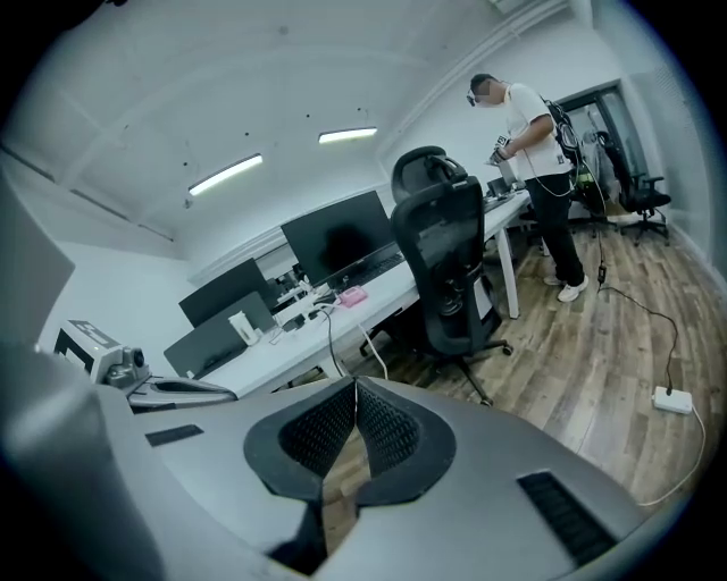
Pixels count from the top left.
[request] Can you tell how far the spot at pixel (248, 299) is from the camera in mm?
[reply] 906 mm
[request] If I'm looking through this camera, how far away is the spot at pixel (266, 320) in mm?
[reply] 958 mm
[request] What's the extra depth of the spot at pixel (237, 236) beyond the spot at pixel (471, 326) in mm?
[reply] 2481 mm
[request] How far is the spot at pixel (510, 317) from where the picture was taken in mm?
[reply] 1088 mm
